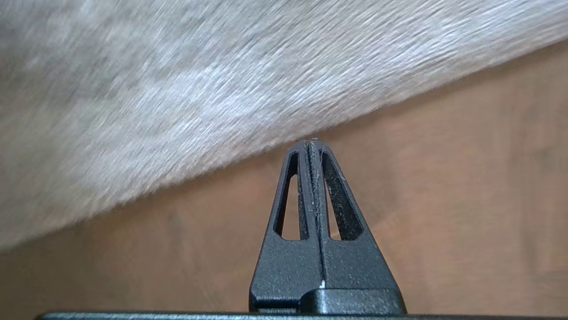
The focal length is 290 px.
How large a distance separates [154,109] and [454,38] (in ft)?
0.999

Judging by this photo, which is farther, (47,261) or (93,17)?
(47,261)

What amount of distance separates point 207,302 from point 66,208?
198 mm

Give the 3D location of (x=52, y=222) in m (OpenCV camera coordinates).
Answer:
(-0.261, 0.067, 0.321)

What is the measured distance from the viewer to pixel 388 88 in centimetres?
28.6

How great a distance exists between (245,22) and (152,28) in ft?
0.289

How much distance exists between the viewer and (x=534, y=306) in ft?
1.169

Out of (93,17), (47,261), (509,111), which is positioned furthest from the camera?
(47,261)

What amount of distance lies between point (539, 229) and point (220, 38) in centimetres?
41.2

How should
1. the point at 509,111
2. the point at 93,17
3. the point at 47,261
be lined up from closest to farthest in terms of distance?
1. the point at 93,17
2. the point at 509,111
3. the point at 47,261

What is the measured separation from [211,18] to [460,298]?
16.87 inches

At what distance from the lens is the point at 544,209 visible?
0.325 metres

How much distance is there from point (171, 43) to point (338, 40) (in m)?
0.161

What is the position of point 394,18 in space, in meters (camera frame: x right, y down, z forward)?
(0.104, -0.137, 0.270)

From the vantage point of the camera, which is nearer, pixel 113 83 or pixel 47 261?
pixel 113 83

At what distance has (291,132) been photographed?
0.978 feet

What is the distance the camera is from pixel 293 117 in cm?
29.4

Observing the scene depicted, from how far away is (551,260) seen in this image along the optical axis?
341 mm

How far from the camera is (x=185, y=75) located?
28.2 centimetres

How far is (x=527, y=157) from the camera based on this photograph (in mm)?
311

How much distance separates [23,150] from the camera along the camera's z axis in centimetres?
30.0

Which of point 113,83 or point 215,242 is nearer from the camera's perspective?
point 113,83

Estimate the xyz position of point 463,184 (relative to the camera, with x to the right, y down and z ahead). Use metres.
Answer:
(0.201, 0.024, 0.319)
